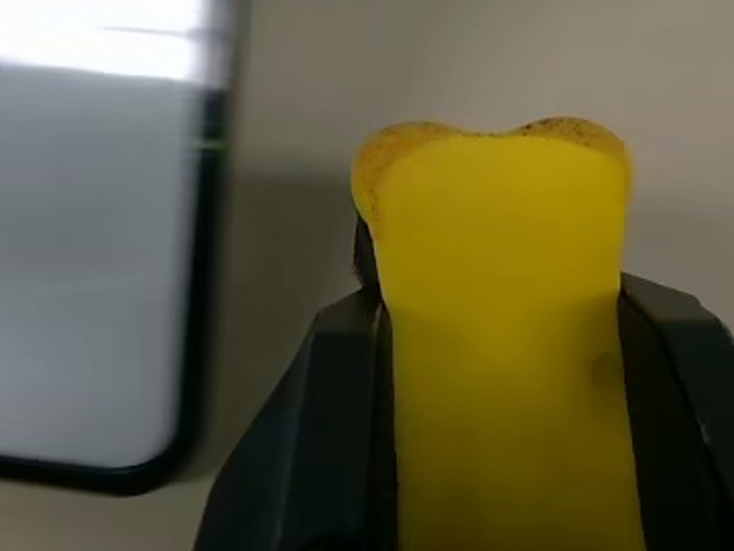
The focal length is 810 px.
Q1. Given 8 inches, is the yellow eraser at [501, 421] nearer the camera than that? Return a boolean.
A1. true

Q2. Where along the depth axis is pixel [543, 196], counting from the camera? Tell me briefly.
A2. I'd estimate 3.5 inches.

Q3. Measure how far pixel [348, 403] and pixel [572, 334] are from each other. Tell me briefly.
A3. About 1.1 inches, straight-line.

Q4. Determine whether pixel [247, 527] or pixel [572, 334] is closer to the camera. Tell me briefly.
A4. Pixel [247, 527], I think.

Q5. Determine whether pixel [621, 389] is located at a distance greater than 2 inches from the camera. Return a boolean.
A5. true

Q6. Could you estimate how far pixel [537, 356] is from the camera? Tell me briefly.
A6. Roughly 3.4 inches.

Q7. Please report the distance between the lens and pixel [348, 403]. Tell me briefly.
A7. Its depth is about 2.9 inches.

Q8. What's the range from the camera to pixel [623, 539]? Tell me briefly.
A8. Its depth is about 3.2 inches.

